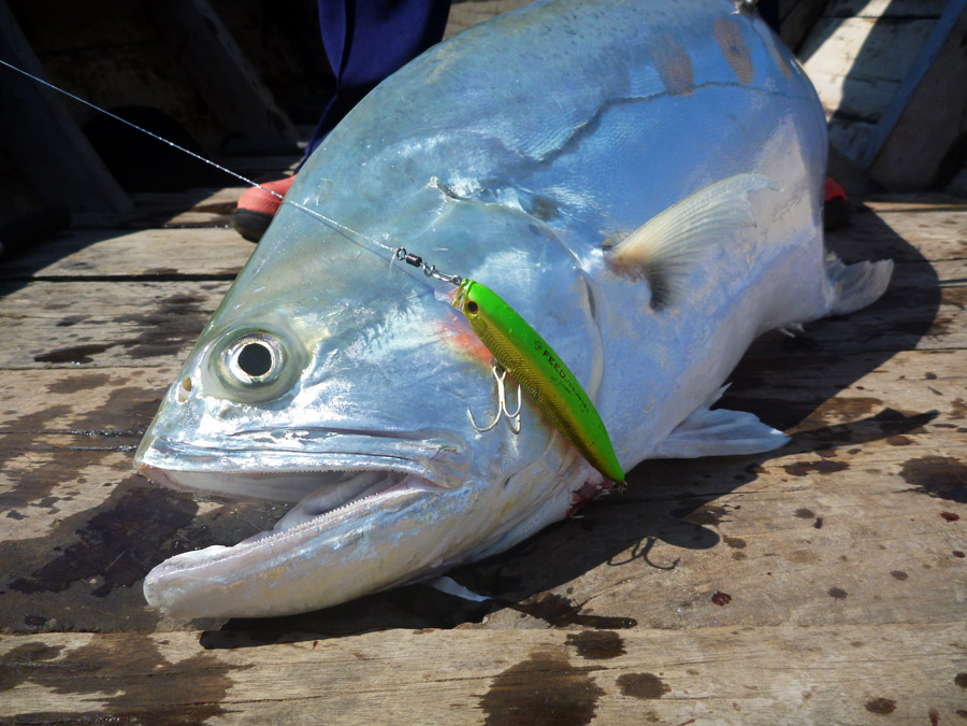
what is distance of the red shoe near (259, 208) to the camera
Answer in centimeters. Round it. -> 118
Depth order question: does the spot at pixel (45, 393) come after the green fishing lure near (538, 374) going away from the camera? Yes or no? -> yes
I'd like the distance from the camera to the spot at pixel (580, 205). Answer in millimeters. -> 680
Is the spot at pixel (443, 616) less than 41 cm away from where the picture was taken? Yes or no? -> no
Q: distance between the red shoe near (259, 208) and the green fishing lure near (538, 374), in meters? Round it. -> 0.63
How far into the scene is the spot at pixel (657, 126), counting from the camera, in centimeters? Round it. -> 73
